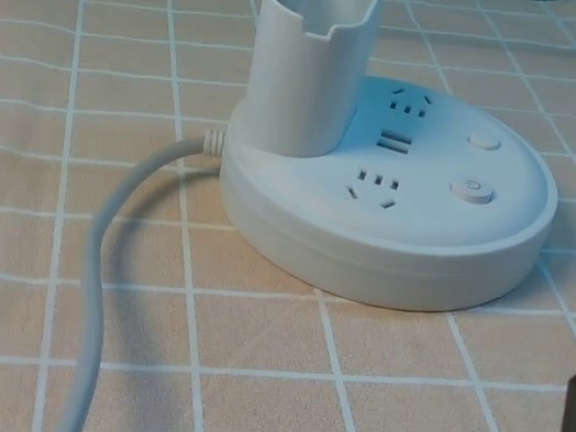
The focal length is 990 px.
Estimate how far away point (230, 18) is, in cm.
54.8
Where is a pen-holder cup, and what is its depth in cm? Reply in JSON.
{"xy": [310, 52], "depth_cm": 34.2}
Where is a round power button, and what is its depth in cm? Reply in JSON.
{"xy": [471, 191], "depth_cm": 36.5}
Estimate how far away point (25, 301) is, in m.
0.333
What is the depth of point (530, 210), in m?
0.369
